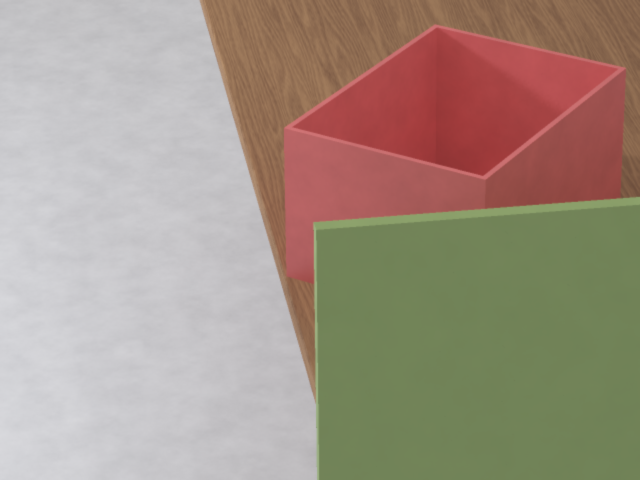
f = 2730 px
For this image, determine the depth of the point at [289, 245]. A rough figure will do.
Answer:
~3.6m
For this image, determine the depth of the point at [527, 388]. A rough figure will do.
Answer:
~3.4m
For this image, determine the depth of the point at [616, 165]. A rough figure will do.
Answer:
~3.8m
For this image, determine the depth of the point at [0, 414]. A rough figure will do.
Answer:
~4.7m
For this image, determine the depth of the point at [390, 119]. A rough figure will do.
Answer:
~3.8m
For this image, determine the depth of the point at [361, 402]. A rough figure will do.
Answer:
~3.3m
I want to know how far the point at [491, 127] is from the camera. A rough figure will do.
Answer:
~3.9m
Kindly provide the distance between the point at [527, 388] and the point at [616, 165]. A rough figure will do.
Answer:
~0.5m
